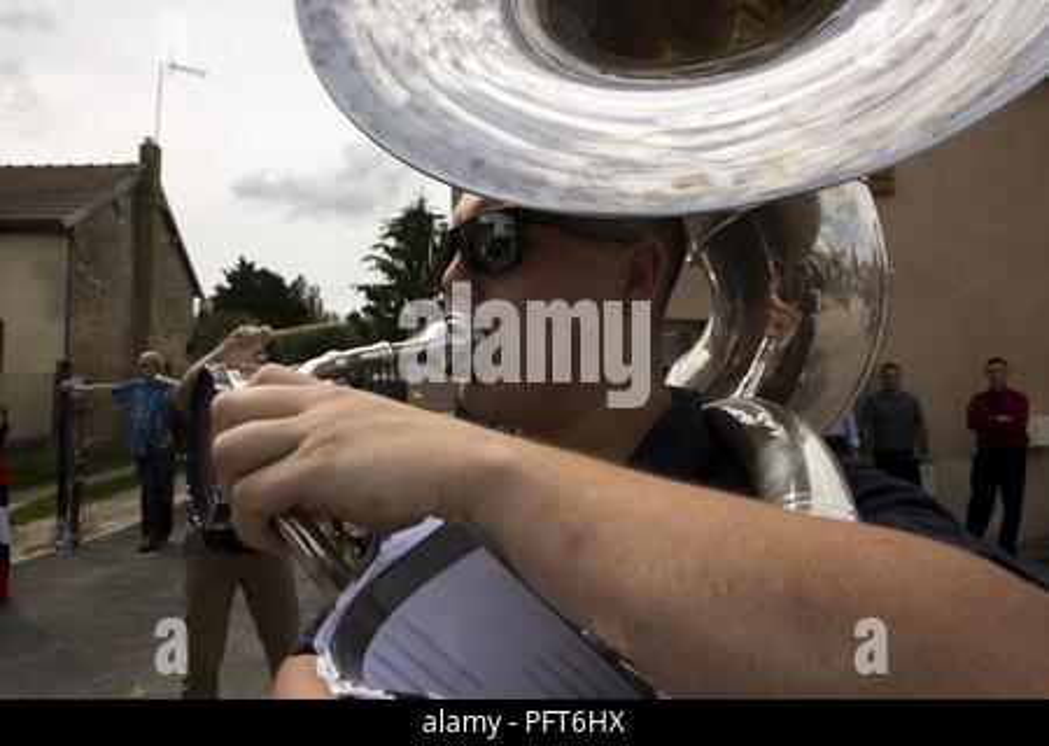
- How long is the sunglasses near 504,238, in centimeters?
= 14.0
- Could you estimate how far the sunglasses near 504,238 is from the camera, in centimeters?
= 99.6
